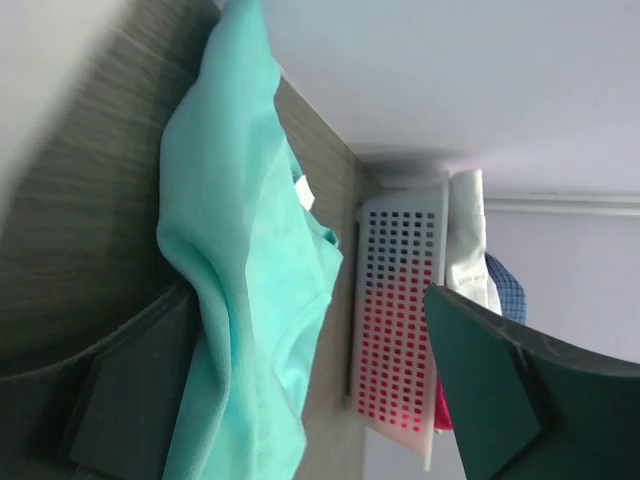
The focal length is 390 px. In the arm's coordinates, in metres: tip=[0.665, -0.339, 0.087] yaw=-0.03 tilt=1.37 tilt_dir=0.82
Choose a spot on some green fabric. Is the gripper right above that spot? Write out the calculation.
Green fabric: pixel (261, 264)
Where the gripper would land: (187, 283)
Error right in the picture ≈ 0.028 m
Error up in the picture ≈ 0.006 m
Picture right, in the arm's axes = (cos(yaw), sin(yaw)) = (cos(-0.03), sin(-0.03)) = (1.000, -0.030)
Picture up, in the arm's axes = (-sin(yaw), cos(yaw)) = (0.030, 1.000)
Move = error right × picture right + error up × picture up = 0.028 × (1.000, -0.030) + 0.006 × (0.030, 1.000) = (0.028, 0.005) m
Goal = tip + move = (0.665, -0.339) + (0.028, 0.005) = (0.693, -0.334) m
Length of the move = √(0.028² + 0.005²) = 0.028 m
Lined up (within 0.02 m)? 0.028 ≥ 0.02, so no
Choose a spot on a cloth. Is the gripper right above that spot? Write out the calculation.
Cloth: pixel (512, 294)
Where the gripper would land: (187, 283)
Error right in the picture ≈ 0.390 m
Error up in the picture ≈ -0.063 m
Picture right, in the arm's axes = (cos(yaw), sin(yaw)) = (cos(-0.03), sin(-0.03)) = (1.000, -0.030)
Picture up, in the arm's axes = (-sin(yaw), cos(yaw)) = (0.030, 1.000)
Move = error right × picture right + error up × picture up = 0.390 × (1.000, -0.030) + (-0.063) × (0.030, 1.000) = (0.388, -0.075) m
Goal = tip + move = (0.665, -0.339) + (0.388, -0.075) = (1.053, -0.414) m
Length of the move = √(0.388² + (-0.075)²) = 0.395 m
Lined up (within 0.02 m)? 0.395 ≥ 0.02, so no
